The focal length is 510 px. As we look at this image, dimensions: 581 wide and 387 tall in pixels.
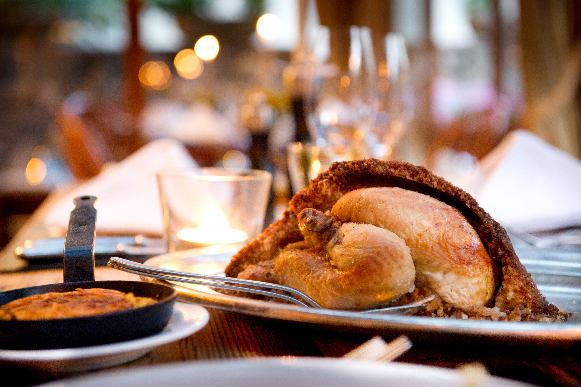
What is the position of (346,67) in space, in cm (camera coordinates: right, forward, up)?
(15, 141, 35)

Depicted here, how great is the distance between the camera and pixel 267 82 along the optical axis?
841 cm

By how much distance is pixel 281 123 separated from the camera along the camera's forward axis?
3844mm

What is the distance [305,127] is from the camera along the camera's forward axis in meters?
1.83

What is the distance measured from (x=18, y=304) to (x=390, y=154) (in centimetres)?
134

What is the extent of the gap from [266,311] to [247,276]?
0.36 feet

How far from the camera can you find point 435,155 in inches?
130

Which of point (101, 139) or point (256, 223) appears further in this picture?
point (101, 139)

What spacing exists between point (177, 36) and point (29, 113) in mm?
2640

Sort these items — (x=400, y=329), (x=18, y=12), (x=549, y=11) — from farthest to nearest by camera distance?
(x=18, y=12)
(x=549, y=11)
(x=400, y=329)

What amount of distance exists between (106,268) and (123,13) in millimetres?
7261

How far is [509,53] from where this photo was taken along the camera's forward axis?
5469 millimetres

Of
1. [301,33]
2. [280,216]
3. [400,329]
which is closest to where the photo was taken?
[400,329]

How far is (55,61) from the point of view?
8.08 metres

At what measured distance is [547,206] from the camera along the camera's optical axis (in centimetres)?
117

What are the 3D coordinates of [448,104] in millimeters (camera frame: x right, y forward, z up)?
(1908, 6211, 1073)

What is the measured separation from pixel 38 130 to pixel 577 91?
748cm

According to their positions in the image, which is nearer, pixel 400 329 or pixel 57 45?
pixel 400 329

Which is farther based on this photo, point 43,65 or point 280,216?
point 43,65

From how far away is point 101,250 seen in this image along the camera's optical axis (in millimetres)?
881

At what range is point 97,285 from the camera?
18.9 inches

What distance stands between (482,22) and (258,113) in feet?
15.9

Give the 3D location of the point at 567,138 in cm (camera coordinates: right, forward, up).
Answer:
(192, 356, 38)
